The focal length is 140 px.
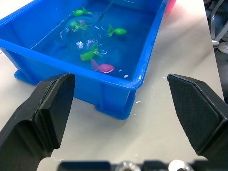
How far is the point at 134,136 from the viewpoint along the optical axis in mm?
179

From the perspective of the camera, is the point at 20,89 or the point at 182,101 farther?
the point at 20,89

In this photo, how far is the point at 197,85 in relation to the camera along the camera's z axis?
7.0 cm

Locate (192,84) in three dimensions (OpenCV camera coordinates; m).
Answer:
(0.040, 0.000, 0.072)

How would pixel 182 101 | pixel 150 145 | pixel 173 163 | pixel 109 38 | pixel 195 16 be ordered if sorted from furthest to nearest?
pixel 195 16, pixel 109 38, pixel 150 145, pixel 182 101, pixel 173 163

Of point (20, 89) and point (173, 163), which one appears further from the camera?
point (20, 89)

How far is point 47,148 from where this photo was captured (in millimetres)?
63

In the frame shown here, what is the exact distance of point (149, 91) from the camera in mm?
219

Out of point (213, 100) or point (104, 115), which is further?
point (104, 115)

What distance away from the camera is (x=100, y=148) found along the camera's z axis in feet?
0.557

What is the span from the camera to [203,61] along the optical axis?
27.5 centimetres

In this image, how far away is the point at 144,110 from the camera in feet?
0.659

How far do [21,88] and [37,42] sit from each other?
0.077m

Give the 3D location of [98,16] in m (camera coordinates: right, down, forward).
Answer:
(-0.031, -0.137, 0.284)

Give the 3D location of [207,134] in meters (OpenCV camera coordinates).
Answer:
(0.041, 0.022, 0.061)

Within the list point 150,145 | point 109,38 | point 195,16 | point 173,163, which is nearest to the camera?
point 173,163

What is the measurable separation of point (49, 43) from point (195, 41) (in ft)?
0.994

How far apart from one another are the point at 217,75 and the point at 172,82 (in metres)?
0.226

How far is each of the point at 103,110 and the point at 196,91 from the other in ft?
0.465

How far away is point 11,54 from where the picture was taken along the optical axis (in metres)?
0.161

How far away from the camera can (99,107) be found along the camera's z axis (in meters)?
0.194

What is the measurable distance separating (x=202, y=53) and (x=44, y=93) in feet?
1.050

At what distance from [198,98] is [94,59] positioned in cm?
18.0
